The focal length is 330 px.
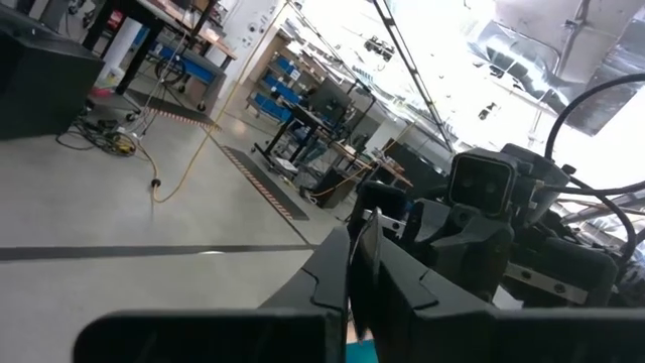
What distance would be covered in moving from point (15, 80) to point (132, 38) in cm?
159.4

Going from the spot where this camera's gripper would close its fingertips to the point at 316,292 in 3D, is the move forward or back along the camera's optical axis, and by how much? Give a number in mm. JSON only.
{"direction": "back", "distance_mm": 46}

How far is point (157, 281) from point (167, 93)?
331.5cm

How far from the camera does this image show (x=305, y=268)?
0.075m

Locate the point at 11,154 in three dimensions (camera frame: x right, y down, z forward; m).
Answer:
(-1.636, -0.155, 1.686)

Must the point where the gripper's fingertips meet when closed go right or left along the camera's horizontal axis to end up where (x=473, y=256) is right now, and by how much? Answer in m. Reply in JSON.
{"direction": "right", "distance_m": 0.086}

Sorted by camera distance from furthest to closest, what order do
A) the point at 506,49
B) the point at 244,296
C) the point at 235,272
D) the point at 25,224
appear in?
the point at 506,49 → the point at 235,272 → the point at 244,296 → the point at 25,224

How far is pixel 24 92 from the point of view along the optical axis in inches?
64.39

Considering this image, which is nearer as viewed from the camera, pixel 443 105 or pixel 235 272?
pixel 235 272

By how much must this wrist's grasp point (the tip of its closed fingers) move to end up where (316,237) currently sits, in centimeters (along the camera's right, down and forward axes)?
(-9.7, 52.8, 328.0)

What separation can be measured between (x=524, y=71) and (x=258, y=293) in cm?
365.5

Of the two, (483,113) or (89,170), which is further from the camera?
(483,113)

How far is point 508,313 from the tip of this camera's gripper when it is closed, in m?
0.075

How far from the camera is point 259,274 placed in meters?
2.212

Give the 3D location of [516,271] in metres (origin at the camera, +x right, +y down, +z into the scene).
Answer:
(0.135, 0.062, 0.229)

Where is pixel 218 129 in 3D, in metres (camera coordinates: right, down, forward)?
(-1.444, -0.741, 4.395)

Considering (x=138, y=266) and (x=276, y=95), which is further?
(x=276, y=95)

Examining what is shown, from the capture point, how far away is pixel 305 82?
5.477m

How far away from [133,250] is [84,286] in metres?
0.360

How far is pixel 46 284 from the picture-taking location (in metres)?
1.236

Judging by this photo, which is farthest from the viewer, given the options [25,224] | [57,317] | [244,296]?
[244,296]

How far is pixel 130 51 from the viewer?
3.034 metres

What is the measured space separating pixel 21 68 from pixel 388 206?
6.635 ft

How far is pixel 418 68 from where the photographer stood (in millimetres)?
5021

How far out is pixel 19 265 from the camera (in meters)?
1.236

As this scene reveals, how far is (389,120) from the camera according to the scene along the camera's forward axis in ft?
18.294

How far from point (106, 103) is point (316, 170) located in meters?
2.863
